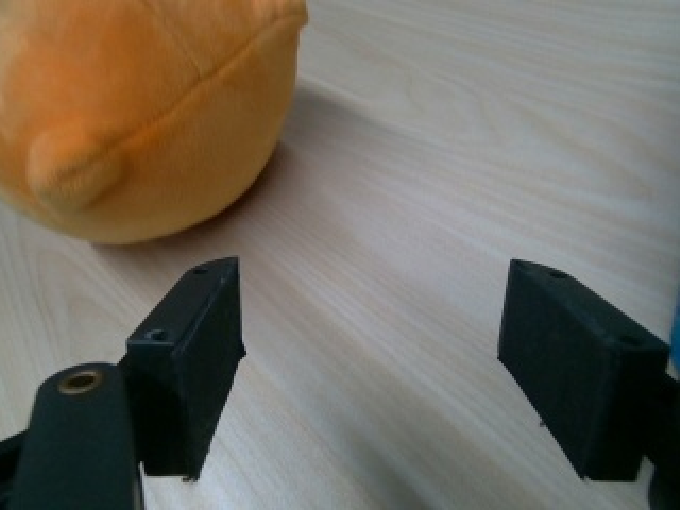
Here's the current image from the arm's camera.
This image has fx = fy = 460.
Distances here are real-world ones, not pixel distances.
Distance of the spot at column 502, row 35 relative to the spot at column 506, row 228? 4.9 inches.
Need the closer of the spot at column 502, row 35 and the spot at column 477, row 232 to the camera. The spot at column 477, row 232.
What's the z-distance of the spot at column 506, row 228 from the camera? 6.3 inches.
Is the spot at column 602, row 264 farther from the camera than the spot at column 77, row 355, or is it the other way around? The spot at column 77, row 355.
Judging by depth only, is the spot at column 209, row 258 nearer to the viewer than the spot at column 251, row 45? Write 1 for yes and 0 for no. 0
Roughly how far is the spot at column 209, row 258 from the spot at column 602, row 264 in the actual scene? 5.5 inches.
